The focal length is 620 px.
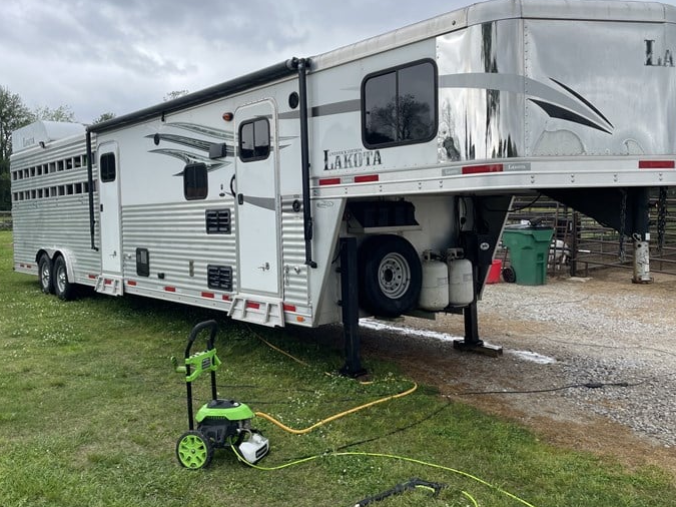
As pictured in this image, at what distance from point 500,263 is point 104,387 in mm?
9214

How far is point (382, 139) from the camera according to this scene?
5.43m

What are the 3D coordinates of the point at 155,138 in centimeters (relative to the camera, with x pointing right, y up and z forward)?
(-247, 156, 837)

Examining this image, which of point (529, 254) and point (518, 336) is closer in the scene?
point (518, 336)

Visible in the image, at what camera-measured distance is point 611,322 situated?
9067 mm

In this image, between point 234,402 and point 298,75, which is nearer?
point 234,402

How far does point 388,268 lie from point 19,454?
3.58 metres

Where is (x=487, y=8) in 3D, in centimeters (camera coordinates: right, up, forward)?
(113, 185, 467)

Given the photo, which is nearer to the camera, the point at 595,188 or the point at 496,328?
the point at 595,188

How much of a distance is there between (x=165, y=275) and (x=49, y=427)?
11.2 ft

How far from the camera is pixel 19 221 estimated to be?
12.9m

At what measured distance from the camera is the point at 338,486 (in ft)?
13.3

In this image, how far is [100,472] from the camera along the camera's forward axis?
4292 millimetres

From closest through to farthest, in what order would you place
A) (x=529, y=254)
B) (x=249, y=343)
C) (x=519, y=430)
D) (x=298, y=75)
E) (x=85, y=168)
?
(x=519, y=430) < (x=298, y=75) < (x=249, y=343) < (x=85, y=168) < (x=529, y=254)

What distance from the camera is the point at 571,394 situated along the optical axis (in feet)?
19.3

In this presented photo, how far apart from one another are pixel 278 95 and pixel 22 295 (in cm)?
826

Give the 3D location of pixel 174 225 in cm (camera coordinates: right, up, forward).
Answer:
(-214, 36, 812)

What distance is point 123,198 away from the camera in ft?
30.1

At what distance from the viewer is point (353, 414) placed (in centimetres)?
530

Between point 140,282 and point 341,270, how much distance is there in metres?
4.08

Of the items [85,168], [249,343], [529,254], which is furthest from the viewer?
[529,254]

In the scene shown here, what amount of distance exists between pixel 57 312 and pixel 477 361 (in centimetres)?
691

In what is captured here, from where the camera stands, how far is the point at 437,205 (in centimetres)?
682
